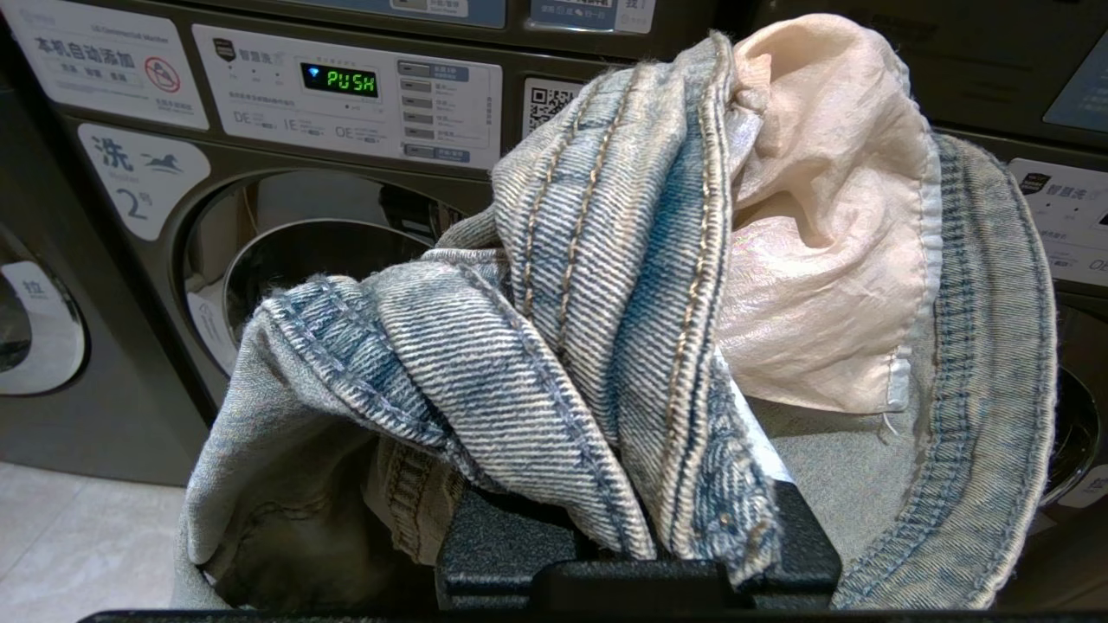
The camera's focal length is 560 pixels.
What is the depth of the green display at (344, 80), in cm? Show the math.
Actual size ≈ 6.9 cm
Edges: (302, 74), (377, 85)
Apparent size = √((377 - 302)² + (85 - 74)²) = 76 px
Depth = focal length · actual size / apparent size = 560 · 6.9 / 76 = 50.8 cm
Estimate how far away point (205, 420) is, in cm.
105.7
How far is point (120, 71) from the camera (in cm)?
53.2
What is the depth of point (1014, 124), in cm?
44.5
